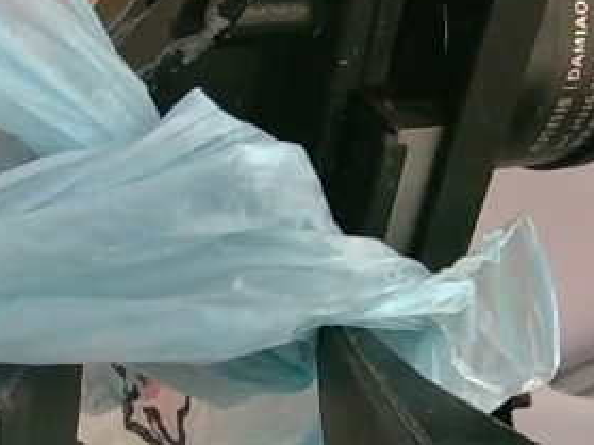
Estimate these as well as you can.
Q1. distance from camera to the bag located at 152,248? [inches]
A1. That's 4.7 inches.

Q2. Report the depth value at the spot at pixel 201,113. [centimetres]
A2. About 12.3 centimetres.

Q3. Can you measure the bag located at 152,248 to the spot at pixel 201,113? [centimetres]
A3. Around 2.1 centimetres.

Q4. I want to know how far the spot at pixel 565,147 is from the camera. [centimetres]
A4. Its depth is about 16.5 centimetres.

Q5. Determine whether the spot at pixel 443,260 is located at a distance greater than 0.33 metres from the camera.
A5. nope

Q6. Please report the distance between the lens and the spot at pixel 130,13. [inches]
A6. About 5.6 inches from the camera.

